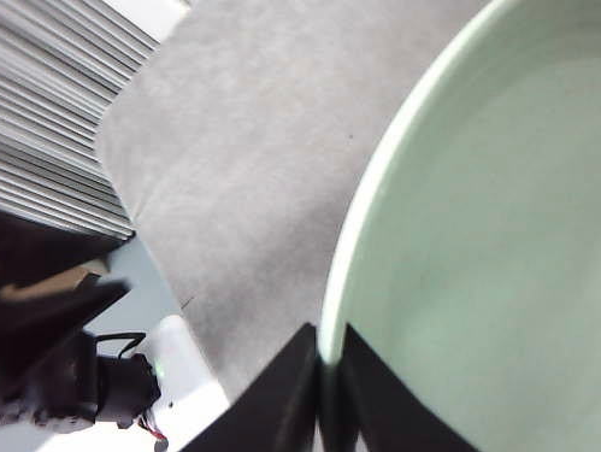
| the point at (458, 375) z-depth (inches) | 6.0 |
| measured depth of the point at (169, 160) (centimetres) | 64.6 |
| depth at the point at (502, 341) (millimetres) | 161 |
